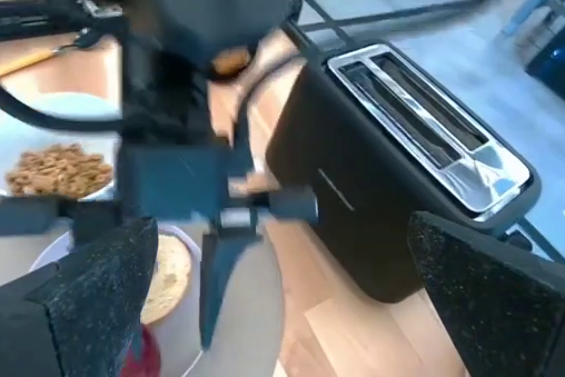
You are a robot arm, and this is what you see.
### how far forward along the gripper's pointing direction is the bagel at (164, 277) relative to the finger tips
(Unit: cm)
About 21.7 centimetres.

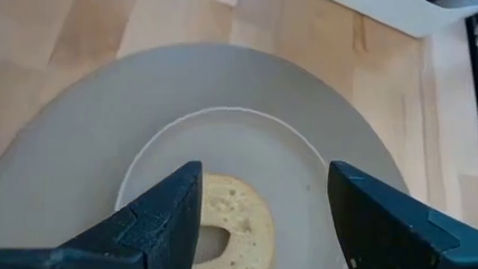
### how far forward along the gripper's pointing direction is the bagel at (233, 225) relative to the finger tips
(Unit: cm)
About 12.7 centimetres.

